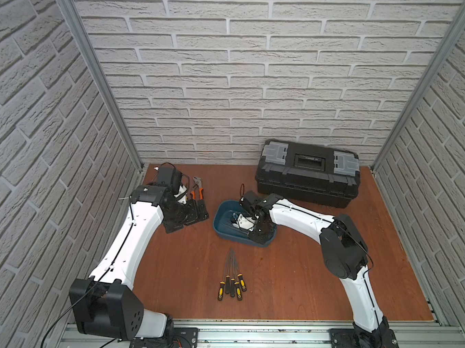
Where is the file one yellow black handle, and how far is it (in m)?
(220, 292), 0.841 m
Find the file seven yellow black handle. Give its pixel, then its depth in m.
(257, 237), 0.860 m
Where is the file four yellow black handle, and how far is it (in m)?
(239, 293), 0.837 m
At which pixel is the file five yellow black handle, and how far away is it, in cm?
(242, 285), 85.6 cm
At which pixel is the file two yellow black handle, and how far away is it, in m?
(227, 278), 0.872 m
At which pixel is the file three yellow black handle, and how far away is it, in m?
(232, 282), 0.867 m
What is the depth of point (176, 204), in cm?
66.1
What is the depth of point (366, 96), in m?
0.98
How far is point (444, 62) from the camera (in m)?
0.84
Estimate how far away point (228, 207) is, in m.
1.01
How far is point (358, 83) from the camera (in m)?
0.95
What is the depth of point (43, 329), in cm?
68.8
